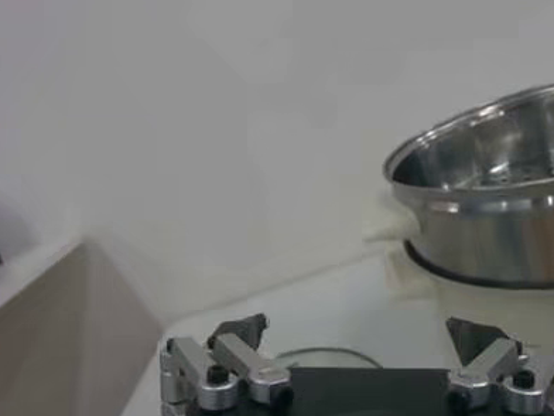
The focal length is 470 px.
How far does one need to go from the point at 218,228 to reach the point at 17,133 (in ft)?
1.118

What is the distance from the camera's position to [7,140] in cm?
78.7

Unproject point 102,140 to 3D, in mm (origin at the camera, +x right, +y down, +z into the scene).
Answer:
(-271, -106, 773)

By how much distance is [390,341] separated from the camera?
54.5cm

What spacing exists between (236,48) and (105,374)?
64.2 cm

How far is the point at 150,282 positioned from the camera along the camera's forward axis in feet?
2.776

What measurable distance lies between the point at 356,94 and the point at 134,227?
427mm

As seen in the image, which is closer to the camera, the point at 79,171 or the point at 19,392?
the point at 79,171

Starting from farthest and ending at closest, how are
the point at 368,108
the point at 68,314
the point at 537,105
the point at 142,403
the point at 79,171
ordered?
the point at 68,314 → the point at 79,171 → the point at 368,108 → the point at 142,403 → the point at 537,105

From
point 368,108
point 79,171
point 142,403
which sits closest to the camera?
point 142,403

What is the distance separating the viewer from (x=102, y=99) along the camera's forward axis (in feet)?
2.471

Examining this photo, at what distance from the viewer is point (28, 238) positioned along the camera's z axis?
836mm

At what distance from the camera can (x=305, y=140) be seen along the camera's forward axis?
2.418ft

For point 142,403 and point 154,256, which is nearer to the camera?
point 142,403

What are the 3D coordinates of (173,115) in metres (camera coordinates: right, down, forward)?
(-0.158, -0.144, 0.749)

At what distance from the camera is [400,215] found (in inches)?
14.63

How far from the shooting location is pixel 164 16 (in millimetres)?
706

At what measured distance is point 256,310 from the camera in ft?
2.478

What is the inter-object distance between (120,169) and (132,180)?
0.024m

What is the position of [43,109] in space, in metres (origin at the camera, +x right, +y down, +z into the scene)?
(-0.356, -0.151, 0.767)

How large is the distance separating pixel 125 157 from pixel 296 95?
29.1cm

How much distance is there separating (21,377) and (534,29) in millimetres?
1057

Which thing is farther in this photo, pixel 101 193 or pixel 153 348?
pixel 153 348
